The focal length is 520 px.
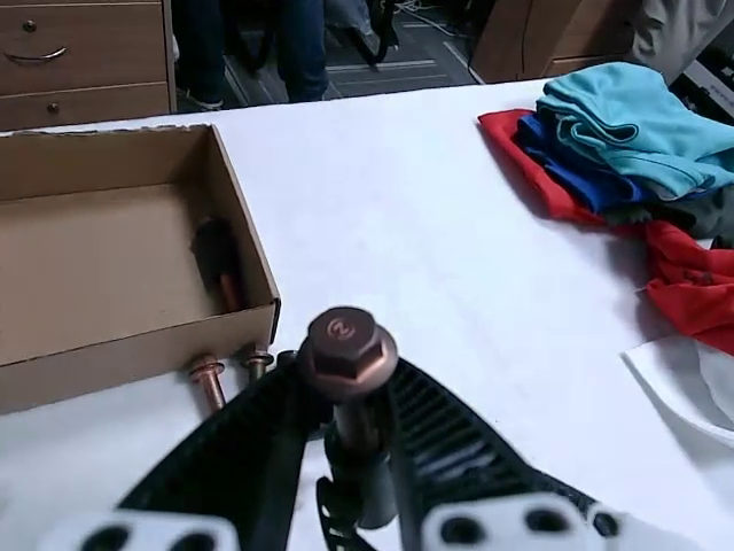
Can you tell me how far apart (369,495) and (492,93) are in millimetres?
524

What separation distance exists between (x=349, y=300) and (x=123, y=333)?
143mm

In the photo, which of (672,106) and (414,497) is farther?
(672,106)

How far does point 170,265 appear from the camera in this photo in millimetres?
340

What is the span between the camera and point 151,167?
361mm

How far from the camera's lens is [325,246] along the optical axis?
38.5 centimetres

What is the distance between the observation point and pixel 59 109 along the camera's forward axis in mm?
1133

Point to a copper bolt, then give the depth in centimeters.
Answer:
(348,348), 11.2 centimeters

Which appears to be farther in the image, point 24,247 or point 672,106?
point 672,106

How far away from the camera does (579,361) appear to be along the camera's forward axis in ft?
1.239

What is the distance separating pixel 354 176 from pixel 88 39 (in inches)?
35.73

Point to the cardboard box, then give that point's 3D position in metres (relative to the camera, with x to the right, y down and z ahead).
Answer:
(127, 357), at (-0.123, 0.042, 0.267)

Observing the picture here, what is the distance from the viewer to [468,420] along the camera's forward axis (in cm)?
10.0

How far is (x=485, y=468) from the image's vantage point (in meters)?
0.087

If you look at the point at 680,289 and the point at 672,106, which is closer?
the point at 680,289

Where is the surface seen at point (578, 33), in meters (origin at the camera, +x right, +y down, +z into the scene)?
(0.719, -0.827, 1.774)

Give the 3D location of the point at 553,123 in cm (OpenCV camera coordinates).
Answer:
(17.9, -14.7, 50.1)

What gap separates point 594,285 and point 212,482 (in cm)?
40.7

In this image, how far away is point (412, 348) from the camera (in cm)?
34.9
